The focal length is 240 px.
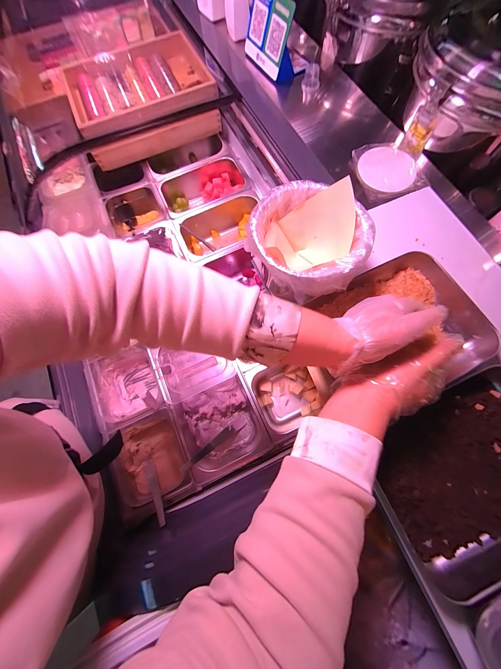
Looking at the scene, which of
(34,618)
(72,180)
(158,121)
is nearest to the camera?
(34,618)

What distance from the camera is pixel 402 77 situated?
654mm

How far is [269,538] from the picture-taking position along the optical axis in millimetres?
208

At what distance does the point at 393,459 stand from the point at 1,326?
1.383 feet

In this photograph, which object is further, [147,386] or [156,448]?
[147,386]

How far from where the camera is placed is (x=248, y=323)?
230 mm

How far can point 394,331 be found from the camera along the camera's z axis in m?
0.235

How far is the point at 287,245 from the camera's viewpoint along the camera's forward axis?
0.408m

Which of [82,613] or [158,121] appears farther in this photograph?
[158,121]

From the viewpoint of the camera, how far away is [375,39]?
62.1 centimetres

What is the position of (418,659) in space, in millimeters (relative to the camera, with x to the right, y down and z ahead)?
(277, 537, 392)

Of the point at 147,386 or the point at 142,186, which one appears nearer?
the point at 147,386

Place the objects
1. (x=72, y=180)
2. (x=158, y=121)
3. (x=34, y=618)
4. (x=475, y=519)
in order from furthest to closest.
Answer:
(x=72, y=180) > (x=158, y=121) > (x=475, y=519) > (x=34, y=618)

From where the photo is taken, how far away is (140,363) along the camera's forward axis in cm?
64.7

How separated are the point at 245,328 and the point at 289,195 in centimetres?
25.7

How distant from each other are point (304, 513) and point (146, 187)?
34.45 inches

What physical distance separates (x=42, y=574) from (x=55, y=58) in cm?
141.3

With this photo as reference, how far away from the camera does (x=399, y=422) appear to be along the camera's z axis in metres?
0.338

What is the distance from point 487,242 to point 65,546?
2.946 ft

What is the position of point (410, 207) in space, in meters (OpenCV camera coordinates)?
(0.322, -0.257, 0.478)

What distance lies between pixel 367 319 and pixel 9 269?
296 millimetres

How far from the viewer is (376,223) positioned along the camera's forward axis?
1.542ft

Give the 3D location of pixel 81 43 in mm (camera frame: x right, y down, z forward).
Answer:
(-654, -1125, 918)
